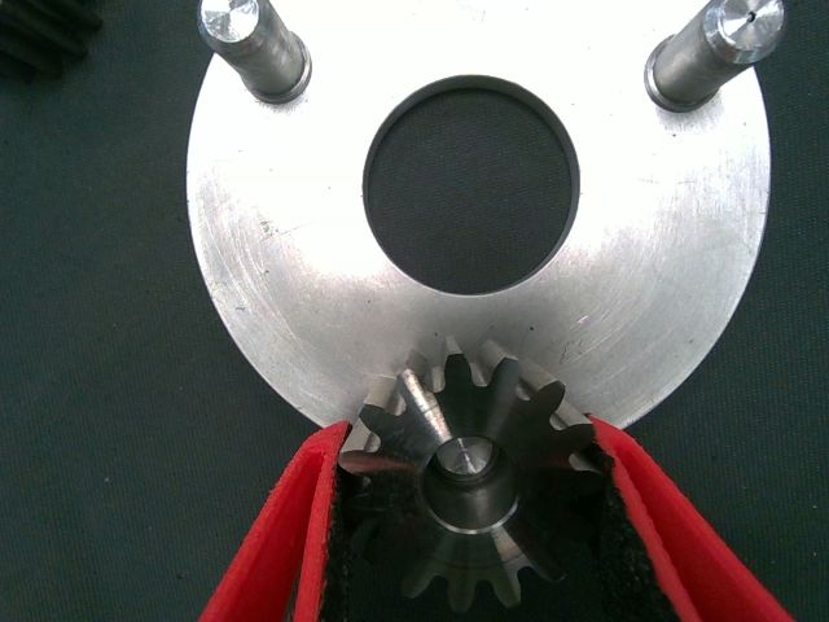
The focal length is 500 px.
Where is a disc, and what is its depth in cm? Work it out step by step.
Position in the image: (623, 311)
Edge pixels: (189, 213), (766, 213)
Apparent size = 766 - 189 = 577 px
Real size ≈ 13.5 cm
Distance from the camera = focal length × real size / apparent size = 500 × 13.5 / 577 = 11.7 cm
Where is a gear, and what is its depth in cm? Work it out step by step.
Position in the image: (473, 469)
Edge pixels: (404, 371), (545, 579)
Apparent size = √((545 - 404)² + (579 - 371)²) = 251 px
Real size ≈ 4.0 cm
Distance from the camera = focal length × real size / apparent size = 500 × 4.0 / 251 = 8.0 cm
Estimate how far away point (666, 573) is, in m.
0.061
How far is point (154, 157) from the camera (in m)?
0.124
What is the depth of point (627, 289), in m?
0.117
